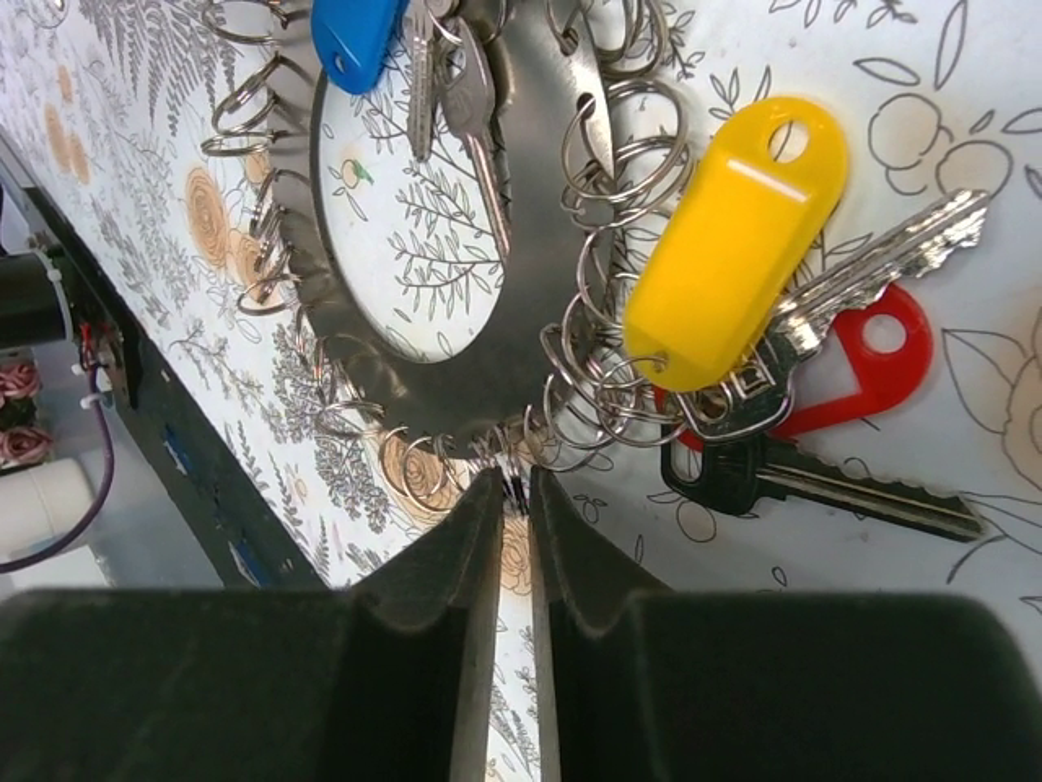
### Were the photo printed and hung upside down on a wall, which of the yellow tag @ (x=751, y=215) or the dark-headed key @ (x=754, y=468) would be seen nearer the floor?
the yellow tag

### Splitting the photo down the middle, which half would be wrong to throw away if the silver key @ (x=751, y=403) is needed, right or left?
right

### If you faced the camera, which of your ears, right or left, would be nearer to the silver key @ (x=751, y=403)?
left

